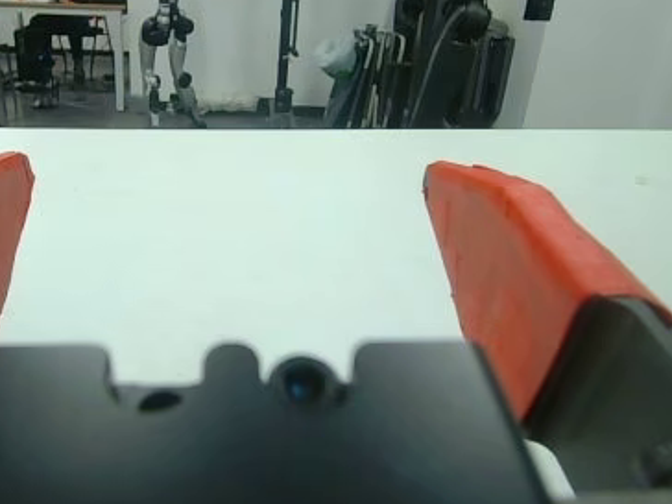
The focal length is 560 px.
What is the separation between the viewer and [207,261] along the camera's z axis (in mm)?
368

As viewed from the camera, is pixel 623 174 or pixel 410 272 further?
pixel 623 174

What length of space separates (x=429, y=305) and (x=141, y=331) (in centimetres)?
16.9

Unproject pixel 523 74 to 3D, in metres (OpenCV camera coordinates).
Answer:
(0.777, -0.751, 2.495)

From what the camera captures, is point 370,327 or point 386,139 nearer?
point 370,327

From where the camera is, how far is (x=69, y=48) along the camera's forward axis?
134.10 inches

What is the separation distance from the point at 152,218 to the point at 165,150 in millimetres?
212

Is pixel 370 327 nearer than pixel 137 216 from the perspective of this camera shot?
Yes

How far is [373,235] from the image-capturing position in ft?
1.427

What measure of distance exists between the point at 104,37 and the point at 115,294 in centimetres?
367.2

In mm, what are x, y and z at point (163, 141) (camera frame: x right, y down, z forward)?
(-208, -135, 648)

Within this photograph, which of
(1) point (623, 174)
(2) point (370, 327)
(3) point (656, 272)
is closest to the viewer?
(2) point (370, 327)

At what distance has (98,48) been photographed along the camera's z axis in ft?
11.300

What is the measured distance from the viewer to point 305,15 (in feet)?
10.293

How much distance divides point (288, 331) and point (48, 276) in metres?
0.159

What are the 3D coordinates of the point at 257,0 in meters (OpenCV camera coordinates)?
(-0.430, -1.408, 3.026)

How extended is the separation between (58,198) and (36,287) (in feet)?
0.523

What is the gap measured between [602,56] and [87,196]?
243.1 centimetres

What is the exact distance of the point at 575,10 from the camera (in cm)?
233.5

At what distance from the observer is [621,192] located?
0.579 metres

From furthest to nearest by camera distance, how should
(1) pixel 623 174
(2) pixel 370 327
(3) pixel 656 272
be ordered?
(1) pixel 623 174 → (3) pixel 656 272 → (2) pixel 370 327

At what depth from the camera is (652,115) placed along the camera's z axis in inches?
97.87

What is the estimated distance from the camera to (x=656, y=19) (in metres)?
2.339
